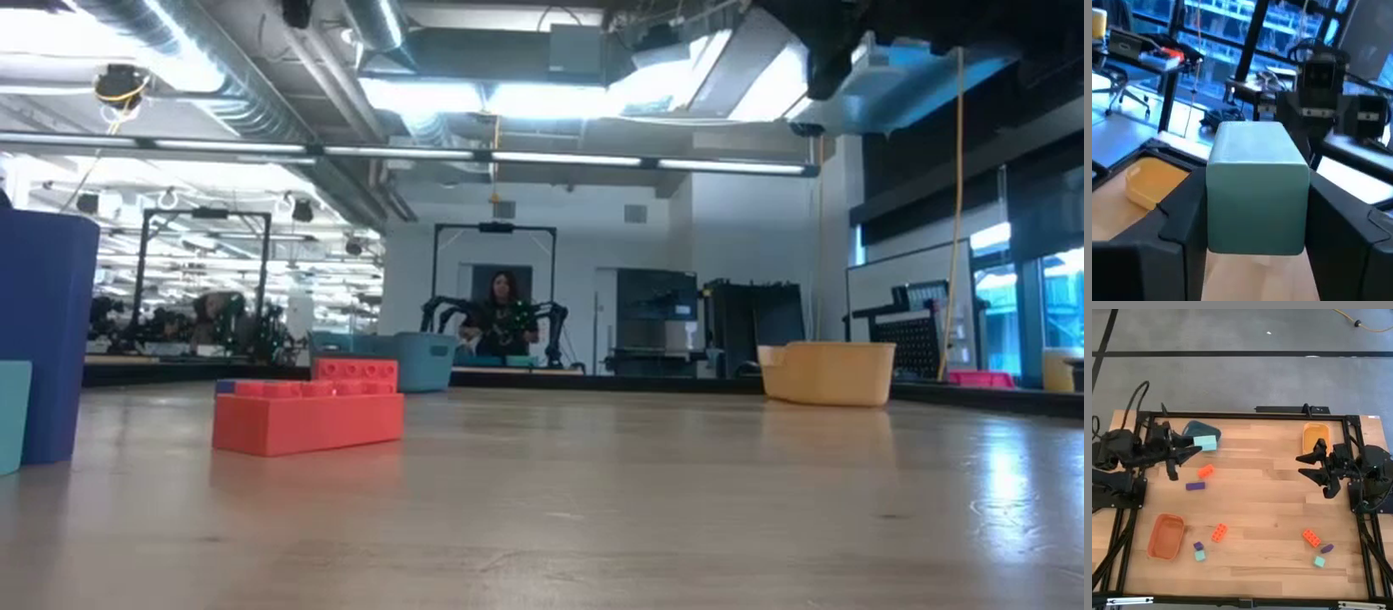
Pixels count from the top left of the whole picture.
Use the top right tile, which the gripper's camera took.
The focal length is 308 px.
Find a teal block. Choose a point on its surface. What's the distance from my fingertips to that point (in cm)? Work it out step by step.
Where the fingertips would meet: pixel (1253, 186), depth ≈ 11.0 cm
Teal block: pixel (1254, 187), depth ≈ 8.9 cm
Forward = object depth − fingertip depth = 8.9 − 11.0 = -2.1 cm
Right of the fingertips ≈ -0.1 cm
Down from the fingertips ≈ -0.3 cm
Straight-line distance = √(forward² + right² + down²) = √((-2.1)² + (-0.1)² + (-0.3)²) = 2.1 cm
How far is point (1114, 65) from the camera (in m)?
3.195
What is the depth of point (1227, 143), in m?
0.106
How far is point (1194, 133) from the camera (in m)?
3.224
